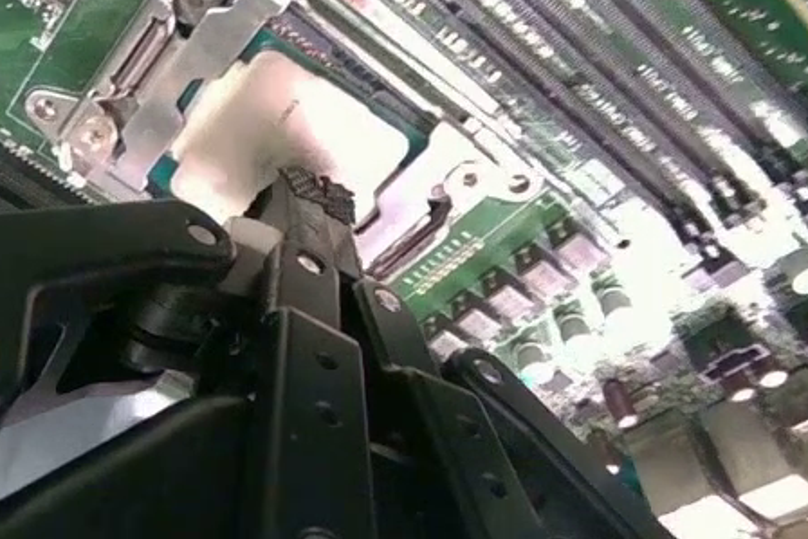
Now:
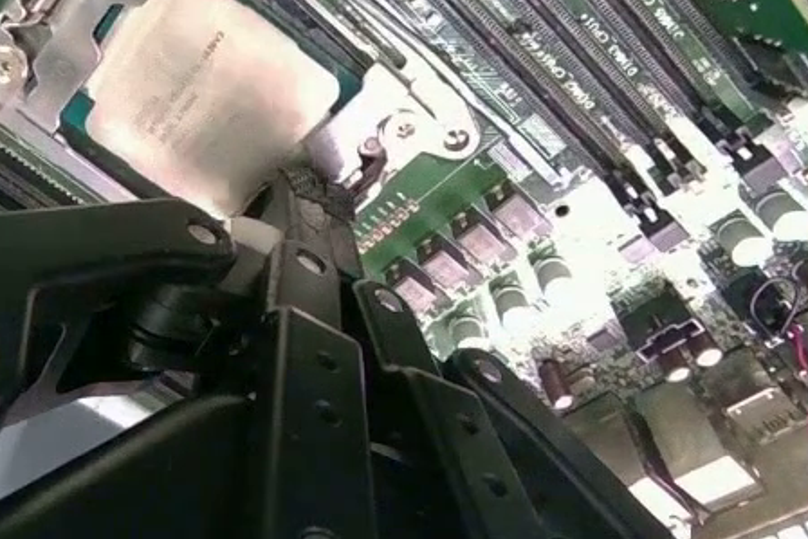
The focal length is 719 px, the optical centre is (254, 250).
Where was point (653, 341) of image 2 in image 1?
[717, 365]
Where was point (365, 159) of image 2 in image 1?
[432, 205]
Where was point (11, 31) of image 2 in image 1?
[101, 104]
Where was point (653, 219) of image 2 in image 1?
[715, 255]
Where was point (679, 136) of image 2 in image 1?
[738, 173]
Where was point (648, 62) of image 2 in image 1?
[706, 109]
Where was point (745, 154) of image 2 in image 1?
[806, 193]
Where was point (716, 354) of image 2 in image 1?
[781, 375]
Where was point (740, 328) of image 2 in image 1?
[805, 349]
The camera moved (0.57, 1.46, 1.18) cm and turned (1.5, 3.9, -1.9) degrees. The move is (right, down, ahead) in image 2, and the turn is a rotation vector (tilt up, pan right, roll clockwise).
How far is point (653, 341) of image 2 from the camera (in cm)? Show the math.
Same point in image 1: (717, 365)
Lens distortion: small
Without the rotation = (717, 365) rotated by (-1.5, -3.9, 1.9) degrees = (648, 393)
Disparity in y = 393 − 341 = 52 px
Pixels from centre = 393 − 250 = 143 px
Depth = (focal length × move down − pixels from centre × move ahead) ÷ disparity = (719 × 1.46 − 143 × 1.18) ÷ 52 = (1049.74 − 168.74) ÷ 52 = 881 ÷ 52 = 16.9 cm
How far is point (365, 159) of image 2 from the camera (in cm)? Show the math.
Same point in image 1: (432, 205)
Lens distortion: small
Without the rotation = (432, 205) rotated by (-1.5, -3.9, 1.9) degrees = (382, 229)
Disparity in y = 229 − 159 = 70 px
Pixels from centre = 229 − 250 = -21 px
Depth = (focal length × move down − pixels from centre × move ahead) ÷ disparity = (719 × 1.46 − (-21) × 1.18) ÷ 70 = (1049.74 − (-24.78)) ÷ 70 = 1074.52 ÷ 70 = 15.4 cm
